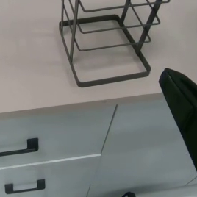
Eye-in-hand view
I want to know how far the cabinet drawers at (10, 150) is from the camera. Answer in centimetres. 45.0 centimetres from the camera.
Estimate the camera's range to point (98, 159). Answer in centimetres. The depth is 58.2 centimetres.
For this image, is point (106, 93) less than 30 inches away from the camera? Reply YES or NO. YES
